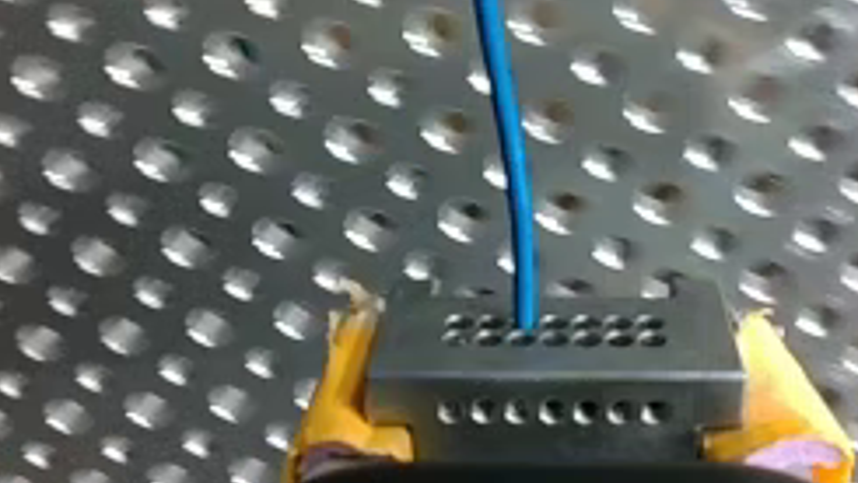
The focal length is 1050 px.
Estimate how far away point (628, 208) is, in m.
0.212
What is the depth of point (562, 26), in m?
0.198
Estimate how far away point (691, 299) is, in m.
0.127
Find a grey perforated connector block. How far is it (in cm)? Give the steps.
Pixel: (600, 386)
Endpoints: (369, 371), (740, 371)
Size in pixels = 740 - 369 = 371 px
Actual size ≈ 4.1 cm
Distance from the camera = focal length × actual size / size in pixels = 1050 × 4.1 / 371 = 11.6 cm
